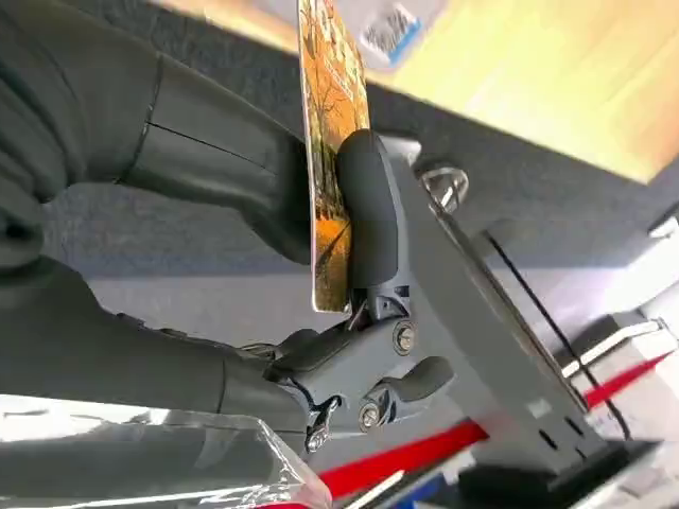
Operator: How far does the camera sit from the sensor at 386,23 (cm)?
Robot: 21.4 cm
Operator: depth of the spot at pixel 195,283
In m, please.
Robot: 1.589 m
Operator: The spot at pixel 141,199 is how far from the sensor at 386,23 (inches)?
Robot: 46.2 in
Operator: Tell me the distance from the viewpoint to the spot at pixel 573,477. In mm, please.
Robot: 825 mm
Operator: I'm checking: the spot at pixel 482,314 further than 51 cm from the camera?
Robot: yep
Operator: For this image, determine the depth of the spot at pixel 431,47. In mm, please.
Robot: 266 mm
